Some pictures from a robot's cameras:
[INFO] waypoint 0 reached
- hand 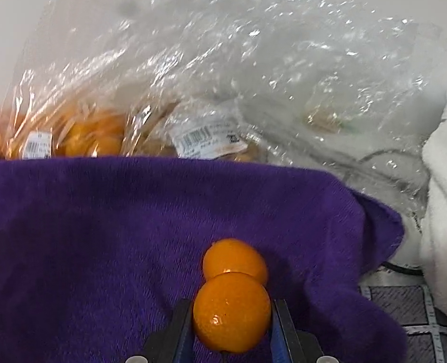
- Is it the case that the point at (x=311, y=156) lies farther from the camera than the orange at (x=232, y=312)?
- yes
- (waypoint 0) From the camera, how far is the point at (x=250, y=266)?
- 13.6 cm
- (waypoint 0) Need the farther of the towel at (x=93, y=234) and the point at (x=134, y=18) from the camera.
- the point at (x=134, y=18)
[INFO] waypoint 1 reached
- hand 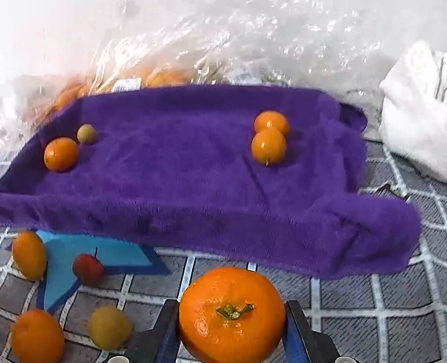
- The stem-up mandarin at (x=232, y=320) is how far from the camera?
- 9.1 cm
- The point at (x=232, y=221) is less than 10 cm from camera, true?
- no
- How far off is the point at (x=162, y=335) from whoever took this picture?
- 8.1 cm
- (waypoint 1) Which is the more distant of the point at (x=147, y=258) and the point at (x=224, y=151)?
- the point at (x=224, y=151)
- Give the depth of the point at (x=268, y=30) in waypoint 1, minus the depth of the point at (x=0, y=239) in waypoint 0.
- 17.8 cm
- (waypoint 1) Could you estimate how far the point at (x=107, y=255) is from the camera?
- 20.8 cm
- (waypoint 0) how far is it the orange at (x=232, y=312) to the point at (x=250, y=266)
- 4.5 cm
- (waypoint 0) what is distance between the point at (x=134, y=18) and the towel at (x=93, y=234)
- 20.8 cm
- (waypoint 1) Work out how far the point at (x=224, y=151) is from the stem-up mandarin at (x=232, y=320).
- 21.0 cm
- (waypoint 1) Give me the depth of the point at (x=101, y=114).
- 37.0 cm
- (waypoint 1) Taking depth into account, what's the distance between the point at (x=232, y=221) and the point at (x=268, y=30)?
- 31.1 cm
